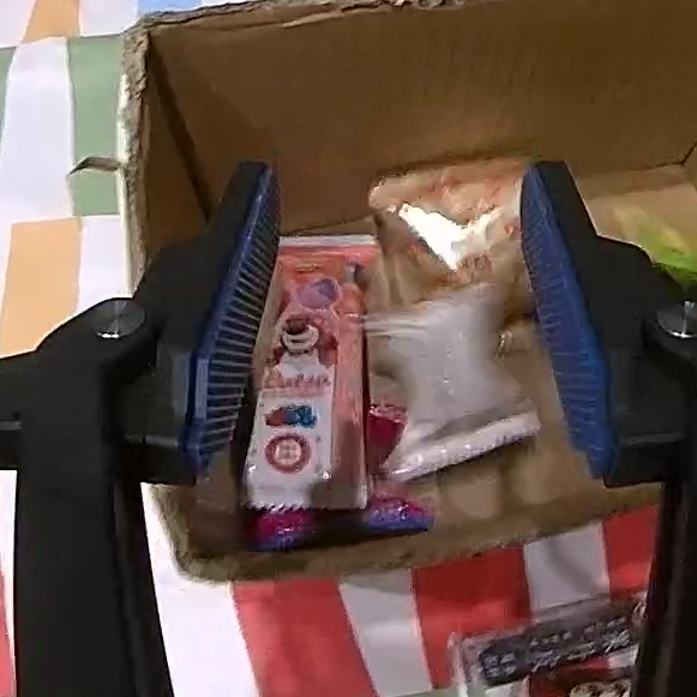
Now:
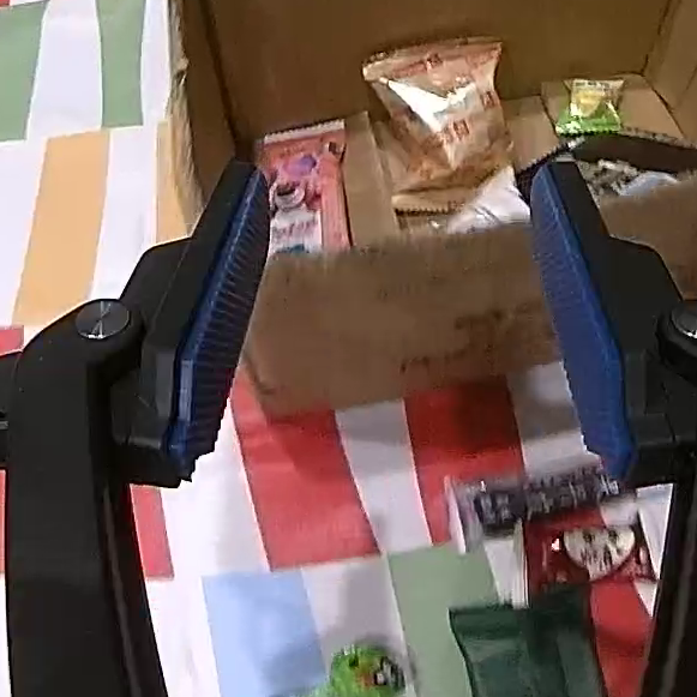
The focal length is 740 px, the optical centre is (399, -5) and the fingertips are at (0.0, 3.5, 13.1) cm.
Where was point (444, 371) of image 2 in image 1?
[452, 544]
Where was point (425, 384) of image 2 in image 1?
[432, 558]
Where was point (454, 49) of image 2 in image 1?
[474, 171]
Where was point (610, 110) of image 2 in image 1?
[646, 215]
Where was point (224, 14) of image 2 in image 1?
[202, 131]
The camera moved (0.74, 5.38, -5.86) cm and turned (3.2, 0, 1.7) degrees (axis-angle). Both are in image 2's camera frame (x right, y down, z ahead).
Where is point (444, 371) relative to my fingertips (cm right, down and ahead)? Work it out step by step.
Match in image 1: (452, 544)
Lens distortion: too large to triangulate
Estimated depth ≈ 24.5 cm
Right of the camera ≈ 1.7 cm
Down from the camera ≈ 13.7 cm
Offset = (right, down, depth) - fingertips = (1.7, 13.7, 24.5) - (0.0, 3.5, 13.1) = (1.7, 10.2, 11.4) cm
Would closing now pinch that exact spot? no
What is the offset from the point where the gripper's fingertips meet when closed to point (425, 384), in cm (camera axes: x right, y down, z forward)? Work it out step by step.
Match in image 1: (432, 558)
Lens distortion: too large to triangulate
Estimated depth ≈ 25.6 cm
Right of the camera ≈ 1.0 cm
Down from the camera ≈ 14.9 cm
Offset = (right, down, depth) - fingertips = (1.0, 14.9, 25.6) - (0.0, 3.5, 13.1) = (1.0, 11.4, 12.5) cm
Would closing now pinch that exact spot? no
